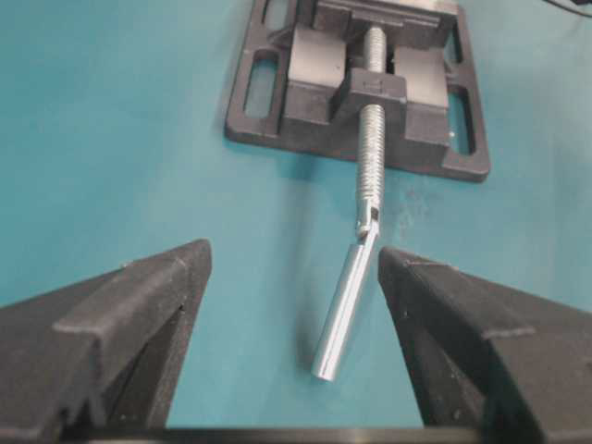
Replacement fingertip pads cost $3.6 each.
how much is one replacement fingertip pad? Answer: One replacement fingertip pad costs $3.6.
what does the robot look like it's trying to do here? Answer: It looks like it's lining up to grab a silver handle, perhaps to turn a screw.
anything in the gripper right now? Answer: No, the fingers are open and don't appear to be holding anything.
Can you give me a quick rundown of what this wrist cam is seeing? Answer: A dark vise with a threaded screw and a hinged silver handle sits on a teal surface at the top of the frame. Two dark gripper fingers come in from the lower left and right. A bit of dark cable shows in the top right corner.
What depth does the camera see the vise at (360,93) at, in meters? Answer in JSON. Answer: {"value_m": 0.300}
Depth to the point at (176,379), please. Measure in meters. Answer in JSON. Answer: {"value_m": 0.133}
Which is nearer to us in this shot, the point at (176,291) or the point at (238,86)? Answer in JSON. Answer: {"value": "point at (176,291)"}
